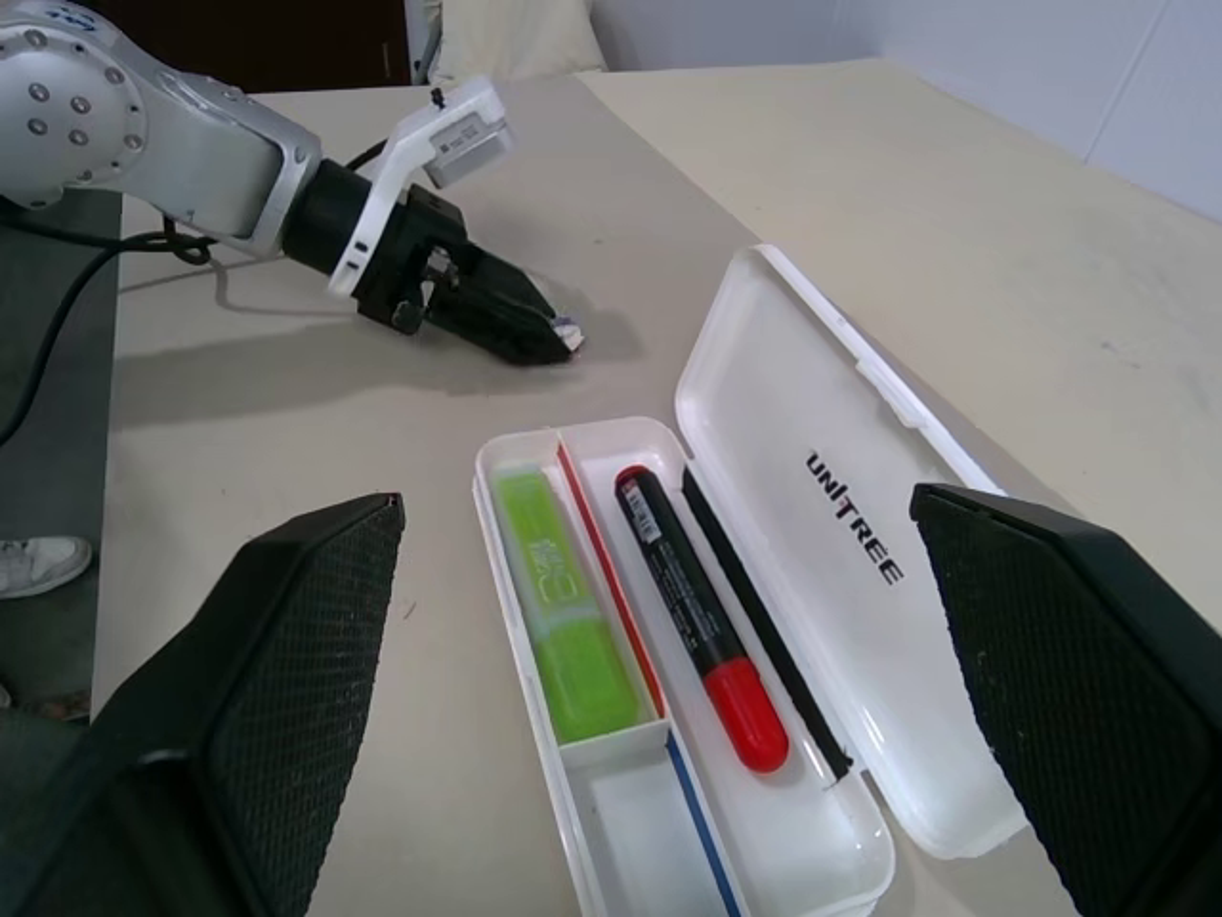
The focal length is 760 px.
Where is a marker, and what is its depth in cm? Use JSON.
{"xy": [739, 698], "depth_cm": 23.4}
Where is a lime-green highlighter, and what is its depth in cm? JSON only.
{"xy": [587, 688], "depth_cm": 23.7}
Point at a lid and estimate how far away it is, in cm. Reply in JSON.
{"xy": [812, 444], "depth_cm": 25.6}
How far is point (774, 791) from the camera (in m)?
0.23
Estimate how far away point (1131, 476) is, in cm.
35.3
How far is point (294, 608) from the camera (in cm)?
6.8
